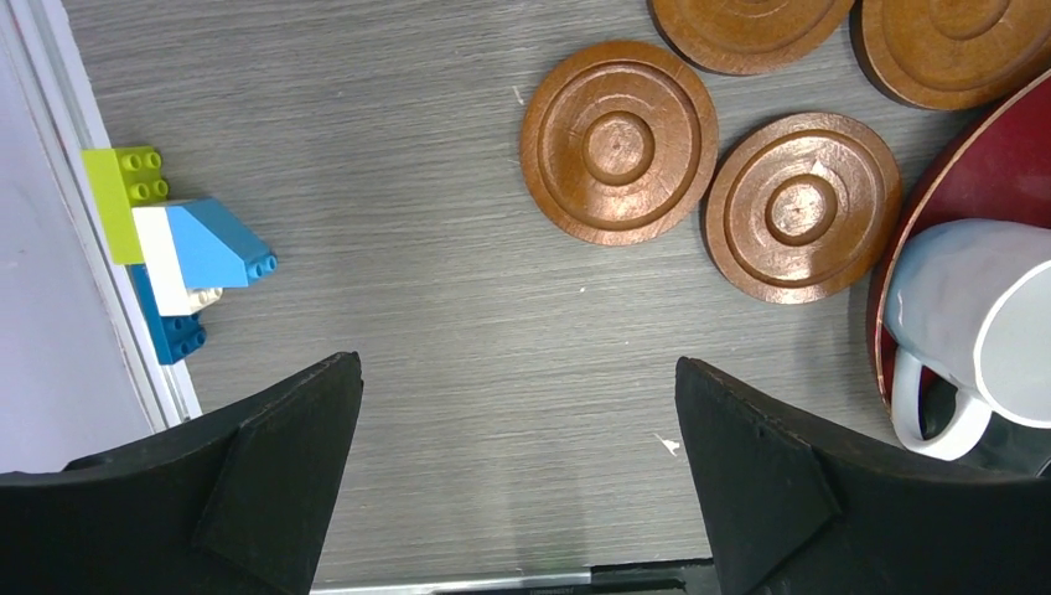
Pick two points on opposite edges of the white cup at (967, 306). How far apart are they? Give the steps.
Real size ≈ 12.0 cm
Edge pixels: (967, 220), (967, 451)
Size in pixels = 451 - 220 = 231 px
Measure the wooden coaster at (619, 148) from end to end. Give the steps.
Real size ≈ 10.8 cm
Edge pixels: (618, 41), (618, 244)
Size in pixels = 244 - 41 = 203 px
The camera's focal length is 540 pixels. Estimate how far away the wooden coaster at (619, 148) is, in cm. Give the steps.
Distance = focal length · real size / size in pixels = 540 · 10.8 / 203 = 28.7 cm
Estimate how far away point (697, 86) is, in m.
0.285
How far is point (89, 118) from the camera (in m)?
0.311
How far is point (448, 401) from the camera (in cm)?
36.1
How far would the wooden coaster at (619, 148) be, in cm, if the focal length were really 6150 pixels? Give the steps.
Distance = focal length · real size / size in pixels = 6150 · 10.8 / 203 = 327.2 cm
